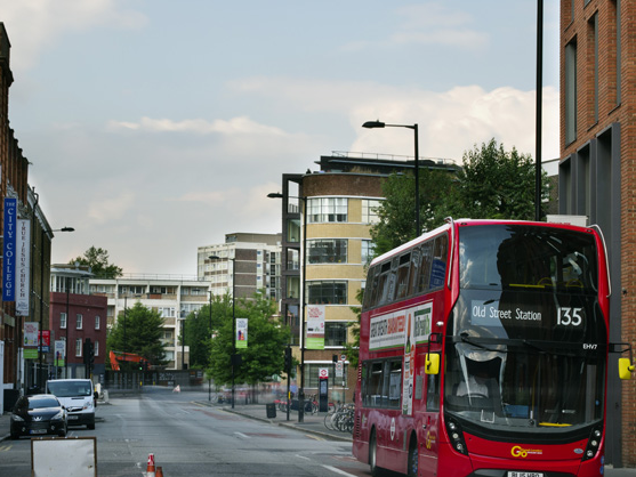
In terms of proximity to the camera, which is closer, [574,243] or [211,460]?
[574,243]

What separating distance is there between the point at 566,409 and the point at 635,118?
31.5ft

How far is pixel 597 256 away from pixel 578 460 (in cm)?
311

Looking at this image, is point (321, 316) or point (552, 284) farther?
point (321, 316)

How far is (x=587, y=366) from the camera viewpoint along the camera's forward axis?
1998cm

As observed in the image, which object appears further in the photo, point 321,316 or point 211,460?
point 321,316

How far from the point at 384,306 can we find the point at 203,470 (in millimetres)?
4597

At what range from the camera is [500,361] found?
779 inches

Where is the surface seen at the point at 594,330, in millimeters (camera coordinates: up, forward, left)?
(-1396, 20011, -4199)

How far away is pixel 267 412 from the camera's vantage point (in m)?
64.0

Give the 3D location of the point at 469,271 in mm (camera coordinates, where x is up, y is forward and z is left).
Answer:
(-490, 19802, -2286)

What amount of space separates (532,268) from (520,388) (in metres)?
1.82

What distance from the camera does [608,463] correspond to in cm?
2806

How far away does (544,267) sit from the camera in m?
19.8

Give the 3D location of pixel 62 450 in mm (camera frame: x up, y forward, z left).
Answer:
(-2474, 15358, 2988)

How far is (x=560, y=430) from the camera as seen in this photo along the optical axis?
19.8 metres

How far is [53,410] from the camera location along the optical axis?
133 feet

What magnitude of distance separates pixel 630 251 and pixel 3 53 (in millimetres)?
49445

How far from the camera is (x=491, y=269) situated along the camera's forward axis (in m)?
19.8

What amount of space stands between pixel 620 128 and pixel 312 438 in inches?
789

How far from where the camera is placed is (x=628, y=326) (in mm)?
27156

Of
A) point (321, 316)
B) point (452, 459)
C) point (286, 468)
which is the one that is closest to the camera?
point (452, 459)

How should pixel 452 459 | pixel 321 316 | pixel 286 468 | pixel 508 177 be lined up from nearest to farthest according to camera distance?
pixel 452 459
pixel 286 468
pixel 508 177
pixel 321 316
